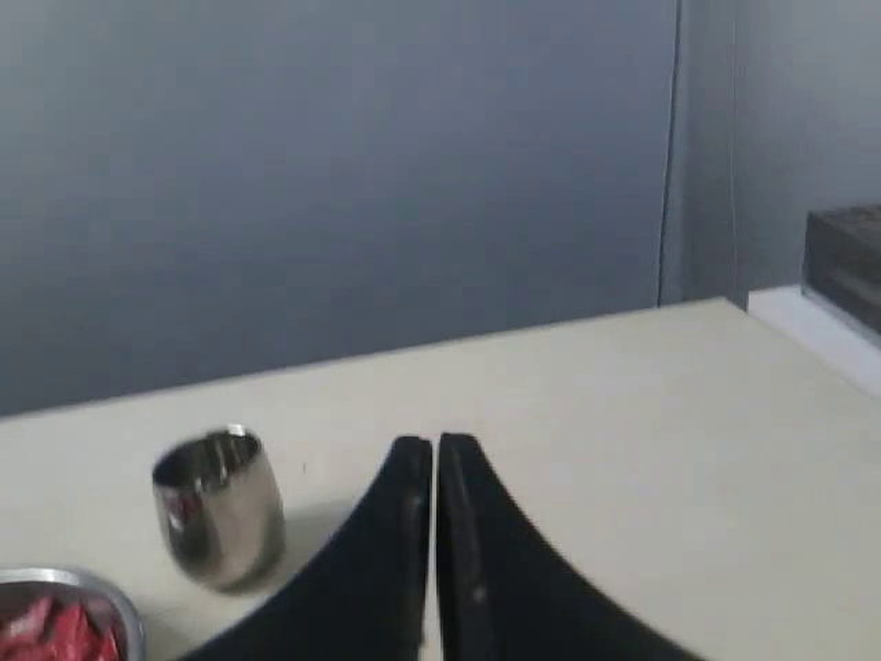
> Is the bowl at 112,612 to the left of the parallel jaws?
Yes
> The cup stays still: does the gripper need to go right to line up with it?
No
> Would the gripper's fingertips pass the cup on a forward move of 510 mm?
Yes
> Tell me whether the cup needs to go down or up in the image to reach the bowl at 112,612.
Down
